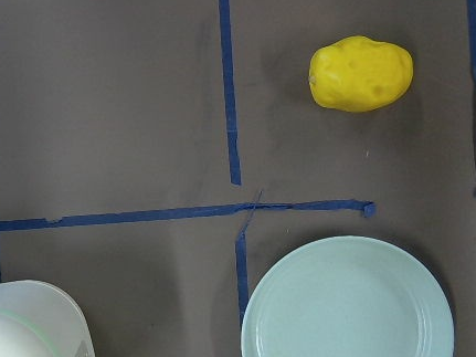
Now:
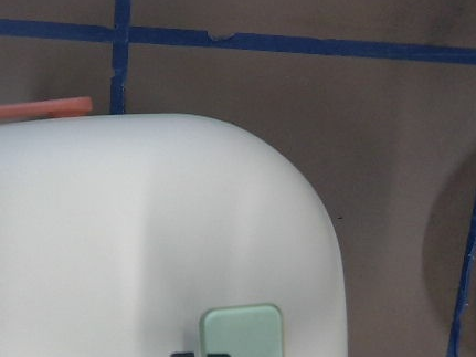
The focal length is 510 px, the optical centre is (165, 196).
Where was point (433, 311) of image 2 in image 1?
out of view
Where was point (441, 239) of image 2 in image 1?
[222, 330]
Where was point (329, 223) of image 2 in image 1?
out of view
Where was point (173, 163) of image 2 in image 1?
out of view
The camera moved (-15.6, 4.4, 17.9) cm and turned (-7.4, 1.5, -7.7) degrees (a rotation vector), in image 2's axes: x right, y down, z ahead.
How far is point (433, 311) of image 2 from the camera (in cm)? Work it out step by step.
Match in image 1: out of view, so can't triangulate
Depth ≈ 34.9 cm
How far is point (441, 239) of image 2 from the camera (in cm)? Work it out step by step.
Match in image 1: (222, 330)
Lens distortion: small
Without the rotation = (222, 330) rotated by (7.4, -1.5, 7.7) degrees = (194, 267)
Disparity in x = 194 − 441 = -247 px
Pixels from centre = 194 − 165 = 29 px
Depth = (focal length × move right − pixels from centre × move ahead) ÷ disparity = (510 × (-15.6) − 29 × 17.9) ÷ (-247) = (-7956 − 519.1) ÷ (-247) = -8475.1 ÷ (-247) = 34.3 cm
